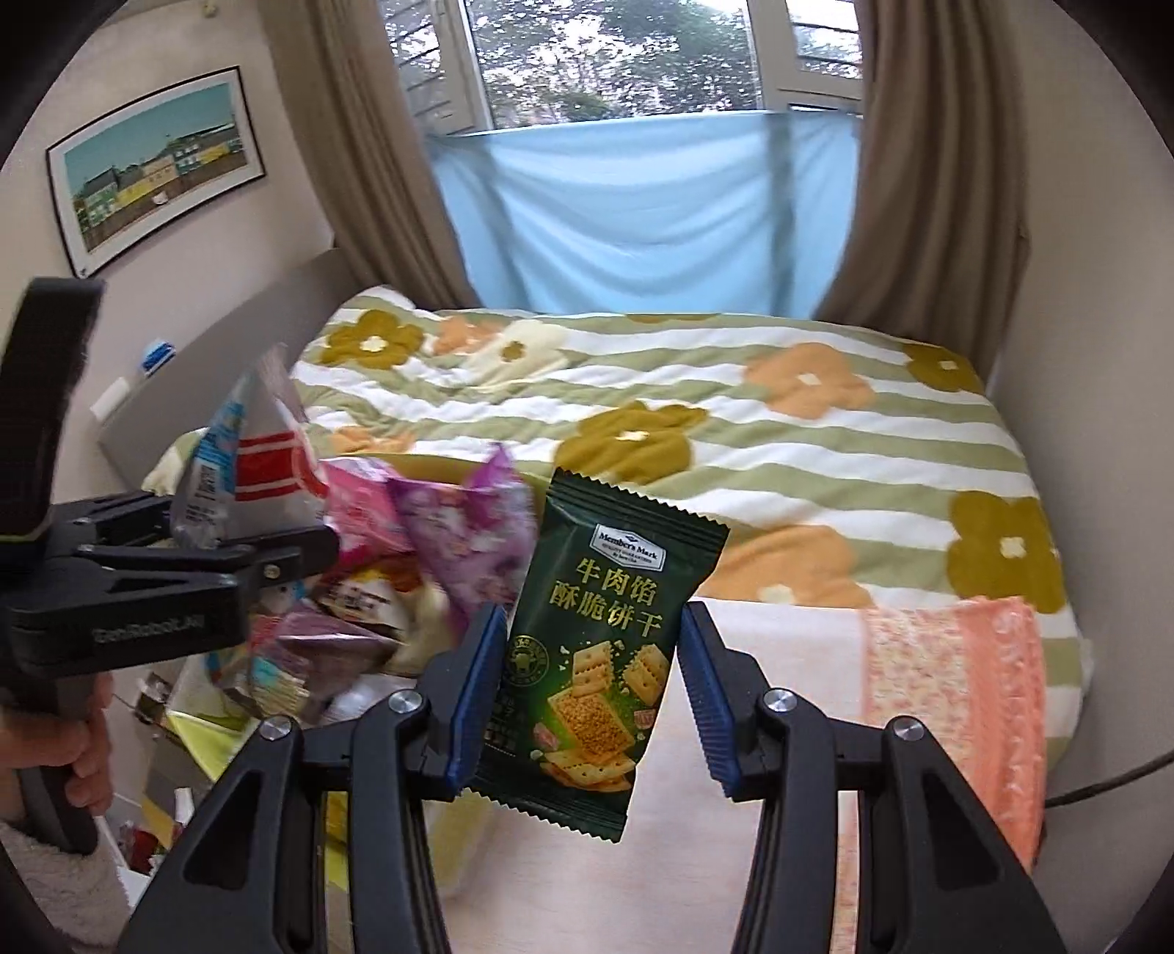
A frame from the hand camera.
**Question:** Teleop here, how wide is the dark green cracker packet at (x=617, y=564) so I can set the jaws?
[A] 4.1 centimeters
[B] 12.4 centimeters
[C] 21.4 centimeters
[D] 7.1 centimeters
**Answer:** A

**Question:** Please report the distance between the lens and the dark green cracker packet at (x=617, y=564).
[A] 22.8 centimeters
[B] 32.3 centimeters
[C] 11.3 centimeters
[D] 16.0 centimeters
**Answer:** C

